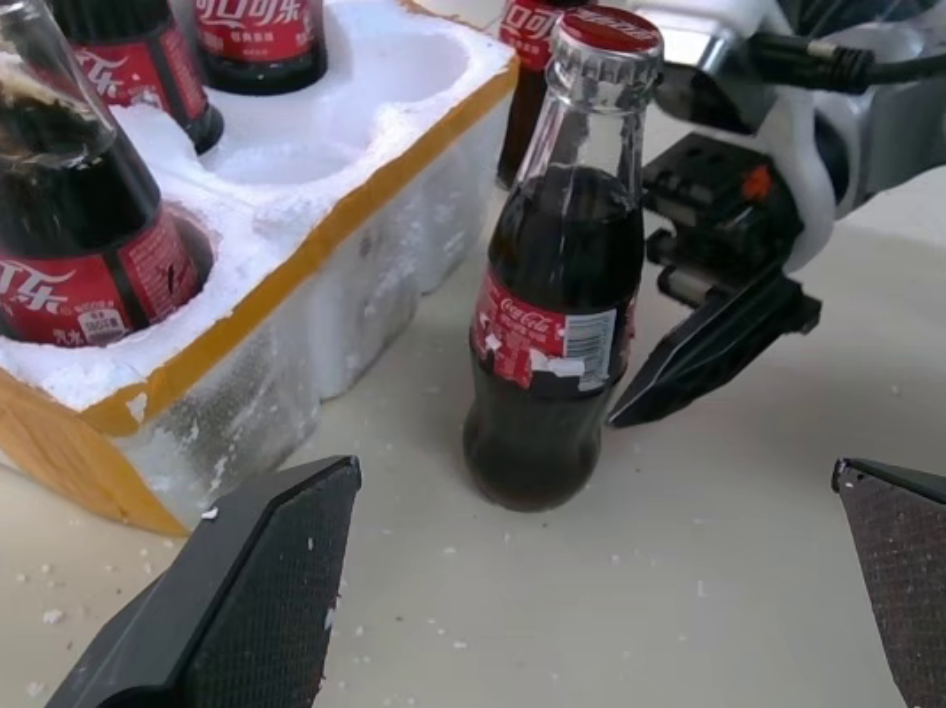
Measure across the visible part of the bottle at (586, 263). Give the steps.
Real size ~ 4.5 cm
Edges: (489, 247), (640, 272)
Size in the image = sqrt((640 - 489)**2 + (272 - 247)**2) = 153 px
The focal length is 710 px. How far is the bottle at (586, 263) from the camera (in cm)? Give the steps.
Depth = focal length * real size / size in the image = 710 * 4.5 / 153 = 20.9 cm
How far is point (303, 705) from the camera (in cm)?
7.7
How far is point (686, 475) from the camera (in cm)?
30.0
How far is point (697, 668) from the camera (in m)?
0.25
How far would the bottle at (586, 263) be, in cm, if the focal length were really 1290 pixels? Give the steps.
Depth = focal length * real size / size in the image = 1290 * 4.5 / 153 = 37.9 cm
